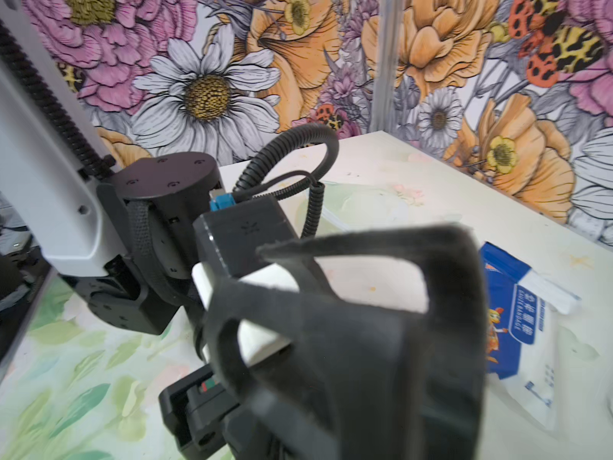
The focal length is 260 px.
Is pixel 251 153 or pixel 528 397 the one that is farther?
pixel 251 153

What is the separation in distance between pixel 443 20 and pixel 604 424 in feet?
2.02

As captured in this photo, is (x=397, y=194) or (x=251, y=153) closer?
(x=397, y=194)

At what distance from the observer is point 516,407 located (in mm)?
199

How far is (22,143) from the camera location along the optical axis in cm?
15.3

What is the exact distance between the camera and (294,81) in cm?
61.8

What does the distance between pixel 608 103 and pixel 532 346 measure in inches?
12.96

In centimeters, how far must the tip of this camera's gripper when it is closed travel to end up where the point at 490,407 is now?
20.1

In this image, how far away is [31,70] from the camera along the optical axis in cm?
15.3

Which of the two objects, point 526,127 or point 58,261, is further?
point 526,127

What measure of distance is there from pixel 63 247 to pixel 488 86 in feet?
2.01

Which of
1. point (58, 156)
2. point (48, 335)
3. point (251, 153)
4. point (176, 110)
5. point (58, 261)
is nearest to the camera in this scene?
point (58, 156)

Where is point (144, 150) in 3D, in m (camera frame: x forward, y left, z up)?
(0.587, 0.353, 0.161)

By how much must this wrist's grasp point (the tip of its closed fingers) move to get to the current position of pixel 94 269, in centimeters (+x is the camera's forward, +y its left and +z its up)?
(9.1, 15.1, 2.9)

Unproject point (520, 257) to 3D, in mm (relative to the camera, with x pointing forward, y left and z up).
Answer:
(323, -280, -34)

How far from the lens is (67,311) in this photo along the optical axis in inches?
12.82

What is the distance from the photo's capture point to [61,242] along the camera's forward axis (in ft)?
0.58

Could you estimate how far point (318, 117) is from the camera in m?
0.68

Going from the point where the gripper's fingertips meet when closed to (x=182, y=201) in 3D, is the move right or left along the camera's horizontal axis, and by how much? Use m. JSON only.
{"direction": "left", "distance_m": 0.077}

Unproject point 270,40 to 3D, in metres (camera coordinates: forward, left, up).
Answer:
(0.562, 0.075, 0.370)

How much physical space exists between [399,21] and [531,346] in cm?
67.0

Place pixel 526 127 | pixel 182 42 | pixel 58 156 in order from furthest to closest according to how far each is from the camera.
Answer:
pixel 182 42
pixel 526 127
pixel 58 156

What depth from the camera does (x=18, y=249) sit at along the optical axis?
0.34 metres

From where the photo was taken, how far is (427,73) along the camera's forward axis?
56.8 centimetres

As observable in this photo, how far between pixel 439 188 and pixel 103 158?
18.43 inches

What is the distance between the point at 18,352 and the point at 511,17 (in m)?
0.78

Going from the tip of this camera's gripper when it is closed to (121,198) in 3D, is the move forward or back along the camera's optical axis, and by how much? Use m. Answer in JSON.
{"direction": "forward", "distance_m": 0.062}
